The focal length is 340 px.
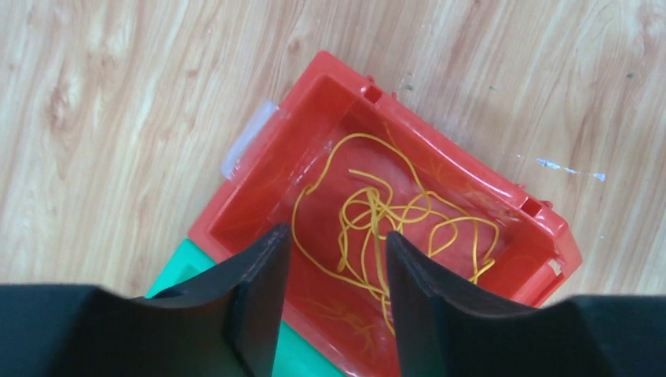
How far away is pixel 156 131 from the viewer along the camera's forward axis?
0.875 feet

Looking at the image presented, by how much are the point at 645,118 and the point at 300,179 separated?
0.224 m

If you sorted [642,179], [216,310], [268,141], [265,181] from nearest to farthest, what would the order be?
[216,310]
[268,141]
[265,181]
[642,179]

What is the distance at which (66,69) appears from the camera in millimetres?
279

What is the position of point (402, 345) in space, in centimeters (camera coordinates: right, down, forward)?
(1.9, 4.7, 10.3)

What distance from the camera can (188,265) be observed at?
17.9cm

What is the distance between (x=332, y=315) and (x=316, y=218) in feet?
0.240

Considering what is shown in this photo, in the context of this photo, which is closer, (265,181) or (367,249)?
(265,181)

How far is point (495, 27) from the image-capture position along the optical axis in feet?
0.731

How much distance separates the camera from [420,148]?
165mm

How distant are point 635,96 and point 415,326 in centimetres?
22.8

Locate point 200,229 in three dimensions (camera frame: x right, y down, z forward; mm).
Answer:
(-72, 20, 175)

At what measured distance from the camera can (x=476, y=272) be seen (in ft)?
0.714

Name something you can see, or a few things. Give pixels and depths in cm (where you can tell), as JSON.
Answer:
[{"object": "red bin", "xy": [260, 189], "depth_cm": 19.2}, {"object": "yellow cables", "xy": [369, 207]}]

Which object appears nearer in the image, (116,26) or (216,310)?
(216,310)

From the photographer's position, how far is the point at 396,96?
231 millimetres

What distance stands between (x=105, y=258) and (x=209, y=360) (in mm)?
276

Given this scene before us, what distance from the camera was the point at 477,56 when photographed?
0.225 metres
